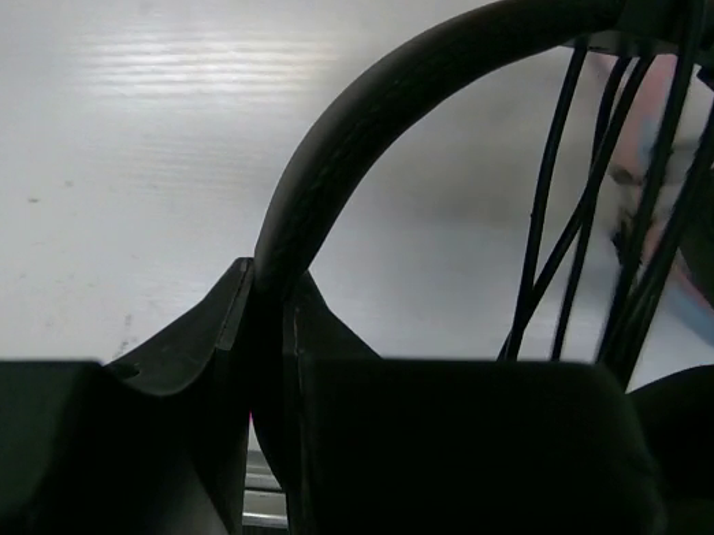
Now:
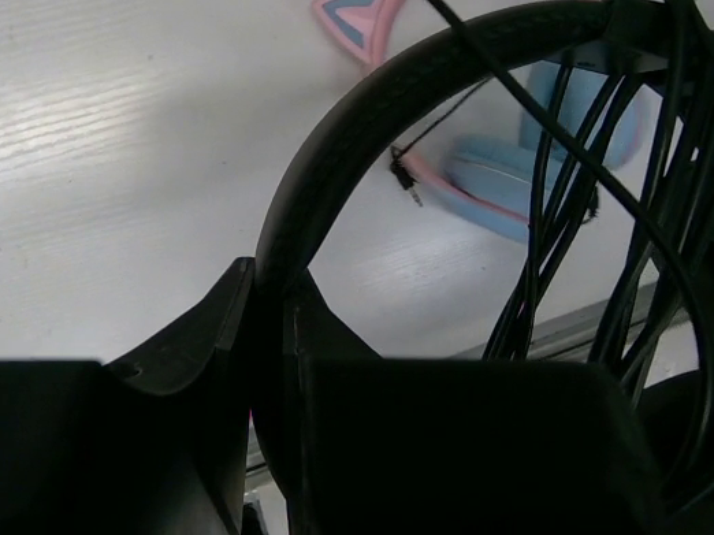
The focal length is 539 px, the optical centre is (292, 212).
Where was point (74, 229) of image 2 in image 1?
[229, 189]
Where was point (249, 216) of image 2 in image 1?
[417, 235]
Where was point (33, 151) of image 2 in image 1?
[214, 96]
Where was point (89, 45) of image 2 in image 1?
out of view
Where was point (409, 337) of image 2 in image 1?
hidden
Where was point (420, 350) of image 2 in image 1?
hidden
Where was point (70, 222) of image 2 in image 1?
[227, 180]
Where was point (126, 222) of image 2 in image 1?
hidden
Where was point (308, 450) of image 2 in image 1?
on the gripper
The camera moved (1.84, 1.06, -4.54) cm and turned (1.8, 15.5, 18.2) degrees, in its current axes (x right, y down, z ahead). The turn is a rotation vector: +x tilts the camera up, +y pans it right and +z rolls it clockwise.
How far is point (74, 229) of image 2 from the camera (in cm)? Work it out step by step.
Same point in image 1: (229, 189)
Lens distortion: small
Corrected for the turn = (229, 189) rotated by (-1.8, -15.5, -18.2) degrees = (73, 251)
Shift in y = 251 - 229 = 22 px
Pixels from centre = 251 - 212 = 39 px
Depth = (focal length · move down - pixels from centre · move ahead) / shift = (539 · 1.06 - 39 · (-4.54)) / 22 = (571.34 - (-177.06)) / 22 = 748.4 / 22 = 34.0 cm
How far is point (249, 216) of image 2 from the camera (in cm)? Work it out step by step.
Same point in image 1: (417, 235)
Lens distortion: small
Corrected for the turn = (417, 235) rotated by (-1.8, -15.5, -18.2) degrees = (275, 234)
Shift in x = 275 - 249 = 26 px
Pixels from centre = 275 - 292 = -17 px
Depth = (focal length · move right - pixels from centre · move ahead) / shift = (539 · 1.84 - (-17) · (-4.54)) / 26 = (991.76 - 77.18) / 26 = 914.58 / 26 = 35.2 cm
